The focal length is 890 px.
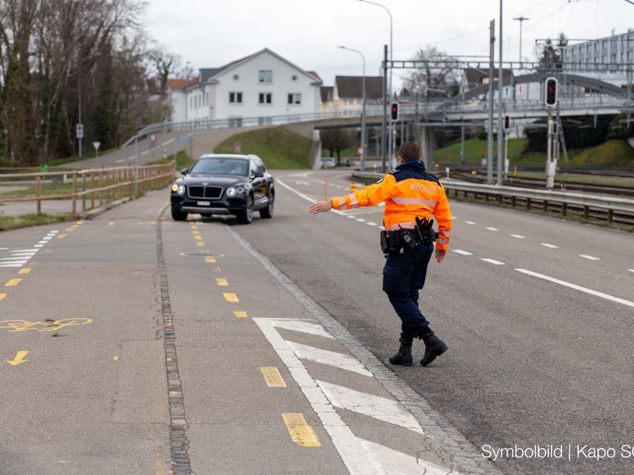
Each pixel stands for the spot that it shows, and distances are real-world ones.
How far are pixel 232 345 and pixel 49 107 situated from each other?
62.9m

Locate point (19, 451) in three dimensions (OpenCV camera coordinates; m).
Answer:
(-1.58, 1.14, 4.74)

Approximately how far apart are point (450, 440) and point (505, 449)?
1.08 feet

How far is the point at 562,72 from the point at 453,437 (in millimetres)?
60166

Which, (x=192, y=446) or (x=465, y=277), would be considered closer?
(x=192, y=446)

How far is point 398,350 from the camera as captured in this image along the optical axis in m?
7.69

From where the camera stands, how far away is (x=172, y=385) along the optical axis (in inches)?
244

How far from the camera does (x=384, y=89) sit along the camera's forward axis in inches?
2082

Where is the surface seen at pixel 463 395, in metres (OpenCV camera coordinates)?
(1.02, 1.10, 6.24)

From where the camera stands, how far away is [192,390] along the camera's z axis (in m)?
6.06

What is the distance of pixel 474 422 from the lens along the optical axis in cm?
561

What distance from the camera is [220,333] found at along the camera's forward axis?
8.11m

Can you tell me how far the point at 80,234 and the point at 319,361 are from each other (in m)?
11.9

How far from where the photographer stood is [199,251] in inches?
602

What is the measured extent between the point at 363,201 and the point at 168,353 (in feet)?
6.61

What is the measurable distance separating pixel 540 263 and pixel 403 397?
8328mm

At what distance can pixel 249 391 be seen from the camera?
19.9 feet

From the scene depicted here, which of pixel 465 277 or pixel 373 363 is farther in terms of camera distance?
pixel 465 277

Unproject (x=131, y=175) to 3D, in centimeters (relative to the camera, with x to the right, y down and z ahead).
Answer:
(-716, -239, 3440)

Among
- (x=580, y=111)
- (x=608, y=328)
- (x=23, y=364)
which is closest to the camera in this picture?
(x=23, y=364)

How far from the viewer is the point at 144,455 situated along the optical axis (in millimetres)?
4706

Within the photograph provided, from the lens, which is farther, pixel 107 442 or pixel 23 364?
pixel 23 364

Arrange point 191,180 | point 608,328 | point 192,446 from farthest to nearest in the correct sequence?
point 191,180 > point 608,328 > point 192,446
